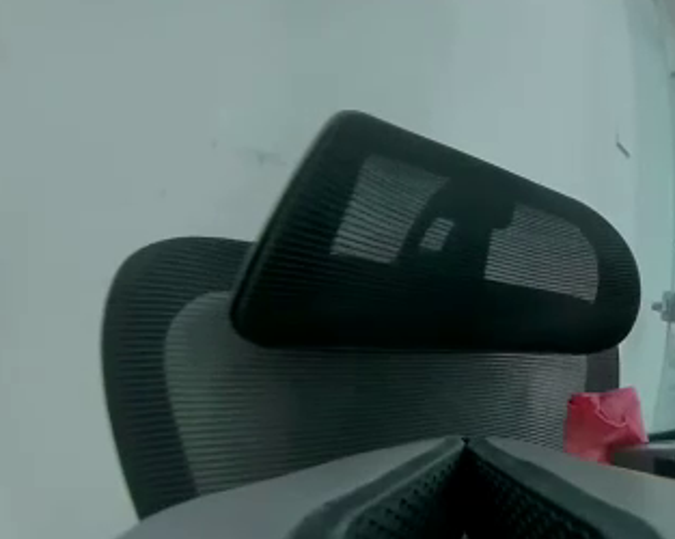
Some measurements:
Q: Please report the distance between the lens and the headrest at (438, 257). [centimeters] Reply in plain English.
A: The camera sees the headrest at (438, 257) at a depth of 22.8 centimeters.
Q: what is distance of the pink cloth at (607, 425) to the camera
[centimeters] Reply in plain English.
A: The depth at the pink cloth at (607, 425) is 19.3 centimeters.
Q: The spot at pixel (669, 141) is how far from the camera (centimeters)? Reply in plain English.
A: In this image, the depth of the spot at pixel (669, 141) is roughly 66.3 centimeters.
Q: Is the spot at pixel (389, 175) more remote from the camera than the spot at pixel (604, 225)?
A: no
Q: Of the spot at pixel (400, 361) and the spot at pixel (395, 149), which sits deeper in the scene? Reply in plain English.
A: Of the spot at pixel (400, 361) and the spot at pixel (395, 149), the one sitting further away is the spot at pixel (400, 361).
